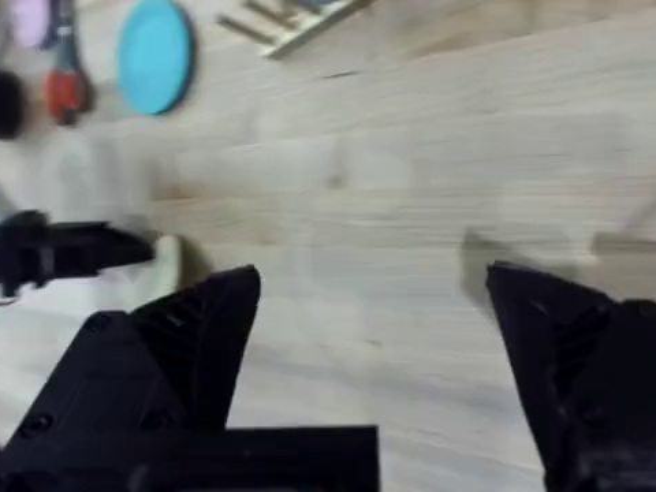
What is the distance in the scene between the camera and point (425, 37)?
0.346m

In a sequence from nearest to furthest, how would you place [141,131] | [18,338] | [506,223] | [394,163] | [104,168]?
[506,223], [394,163], [141,131], [104,168], [18,338]

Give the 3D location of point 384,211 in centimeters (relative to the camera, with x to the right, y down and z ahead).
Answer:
(4.3, -2.6, 37.6)

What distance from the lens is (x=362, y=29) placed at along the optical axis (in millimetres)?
377

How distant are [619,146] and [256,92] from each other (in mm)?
298

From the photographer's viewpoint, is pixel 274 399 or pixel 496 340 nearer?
pixel 496 340

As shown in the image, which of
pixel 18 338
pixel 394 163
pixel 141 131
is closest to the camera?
pixel 394 163

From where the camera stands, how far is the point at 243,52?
0.452 m

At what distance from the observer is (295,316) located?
1.433ft

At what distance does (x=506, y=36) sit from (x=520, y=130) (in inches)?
2.44

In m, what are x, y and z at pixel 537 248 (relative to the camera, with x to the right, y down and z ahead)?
(0.134, 0.001, 0.310)

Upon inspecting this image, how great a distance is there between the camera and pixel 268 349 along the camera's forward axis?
459 mm

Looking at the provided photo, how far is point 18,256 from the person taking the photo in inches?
18.36

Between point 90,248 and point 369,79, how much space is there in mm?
304

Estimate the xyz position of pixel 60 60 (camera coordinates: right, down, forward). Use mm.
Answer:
(-312, -218, 611)

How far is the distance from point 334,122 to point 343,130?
0.46 inches

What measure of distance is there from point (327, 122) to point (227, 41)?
0.458 feet

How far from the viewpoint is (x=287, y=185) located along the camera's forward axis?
0.432m

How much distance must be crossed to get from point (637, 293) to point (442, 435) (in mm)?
169

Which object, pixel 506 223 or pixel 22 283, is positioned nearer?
pixel 506 223

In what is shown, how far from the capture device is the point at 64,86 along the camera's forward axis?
604 mm

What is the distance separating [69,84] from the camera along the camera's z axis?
0.602m

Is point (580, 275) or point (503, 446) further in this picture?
point (503, 446)
